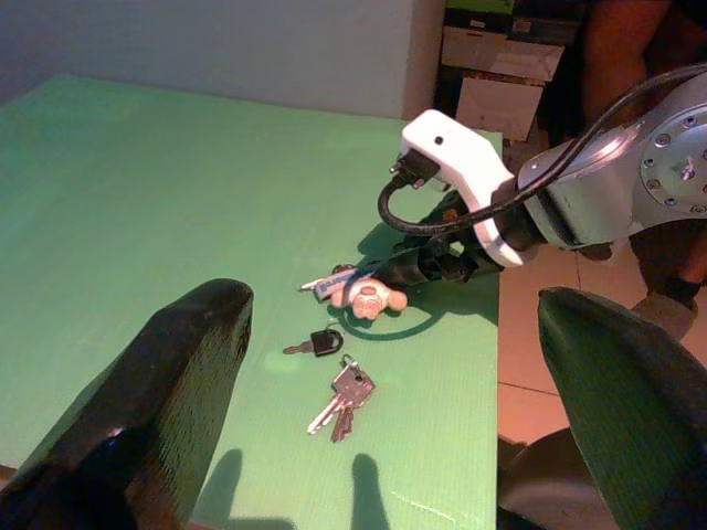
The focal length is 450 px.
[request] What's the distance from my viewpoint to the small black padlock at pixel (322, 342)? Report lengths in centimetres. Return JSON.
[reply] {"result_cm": 30.8}
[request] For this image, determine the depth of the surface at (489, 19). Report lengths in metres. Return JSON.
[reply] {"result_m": 0.926}
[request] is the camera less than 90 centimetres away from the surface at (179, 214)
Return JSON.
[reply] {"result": true}
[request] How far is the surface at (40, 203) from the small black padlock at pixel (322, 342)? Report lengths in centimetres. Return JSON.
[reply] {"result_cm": 29.6}
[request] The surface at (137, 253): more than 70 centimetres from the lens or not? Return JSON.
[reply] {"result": false}
